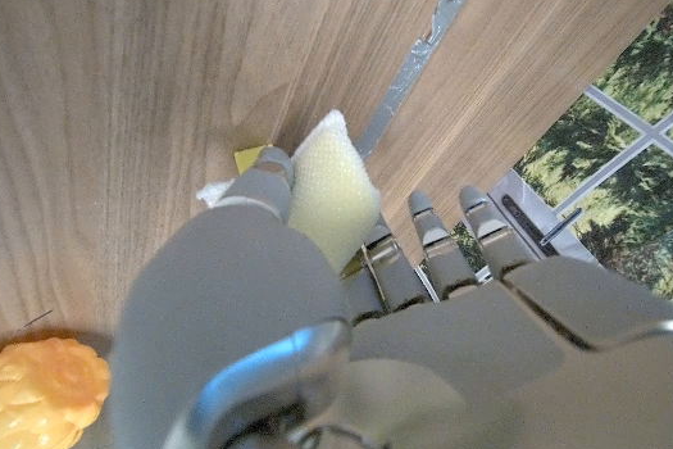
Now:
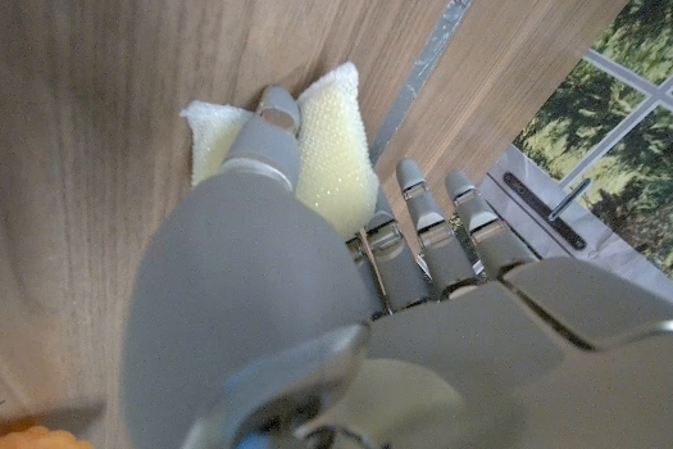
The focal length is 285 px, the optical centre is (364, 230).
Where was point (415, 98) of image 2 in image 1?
[394, 116]
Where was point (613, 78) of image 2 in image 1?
[610, 115]
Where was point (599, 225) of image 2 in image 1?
[586, 254]
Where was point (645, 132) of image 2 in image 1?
[637, 169]
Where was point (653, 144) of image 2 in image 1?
[643, 181]
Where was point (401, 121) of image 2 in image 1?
[382, 134]
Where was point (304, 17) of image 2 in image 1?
[285, 49]
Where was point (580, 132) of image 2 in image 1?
[575, 163]
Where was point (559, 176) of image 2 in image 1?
[553, 203]
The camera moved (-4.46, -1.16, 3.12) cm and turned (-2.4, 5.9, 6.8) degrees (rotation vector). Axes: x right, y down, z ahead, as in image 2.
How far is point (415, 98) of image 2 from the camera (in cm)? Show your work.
Same point in image 1: (394, 116)
Lens distortion: small, but non-square pixels can throw off triangulation
Estimated depth ~ 19.1 cm
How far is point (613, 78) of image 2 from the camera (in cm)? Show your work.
Same point in image 1: (610, 115)
Lens distortion: small, but non-square pixels can throw off triangulation
Estimated depth ~ 31.2 cm
